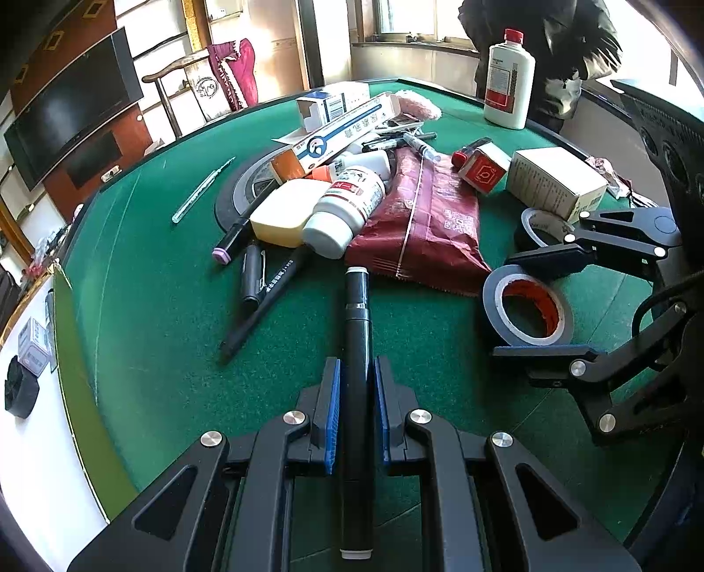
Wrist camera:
Camera-to-spot at pixel column 410, row 483 range (cm)? Answer: 9.9 cm.
Camera-to-spot at pixel column 514, row 186 range (cm)? Answer: 20.1 cm.
Camera-to-spot at pixel column 406, row 241 range (cm)? Answer: 14.7 cm.
